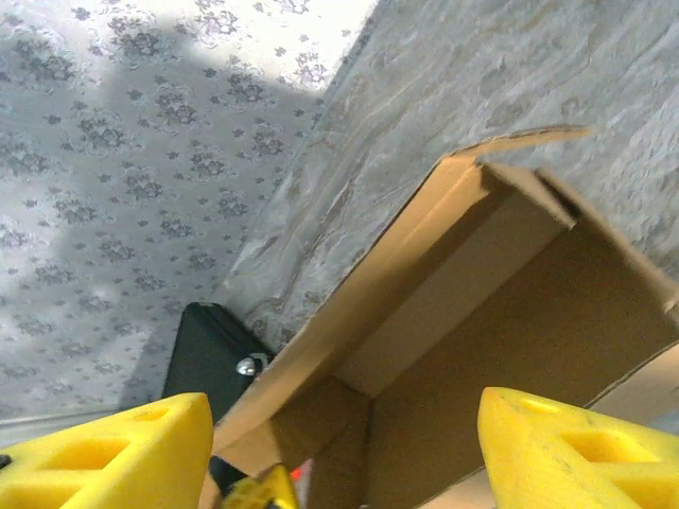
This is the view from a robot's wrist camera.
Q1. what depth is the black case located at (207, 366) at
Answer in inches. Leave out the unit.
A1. 21.8

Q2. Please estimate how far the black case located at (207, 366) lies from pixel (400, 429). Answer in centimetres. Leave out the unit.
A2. 32.5

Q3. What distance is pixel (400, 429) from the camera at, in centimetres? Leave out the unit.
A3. 32.1

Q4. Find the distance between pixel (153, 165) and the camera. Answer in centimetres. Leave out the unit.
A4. 52.5

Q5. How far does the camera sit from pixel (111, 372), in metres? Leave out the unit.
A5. 0.774

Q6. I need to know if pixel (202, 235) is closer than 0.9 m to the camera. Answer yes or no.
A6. yes

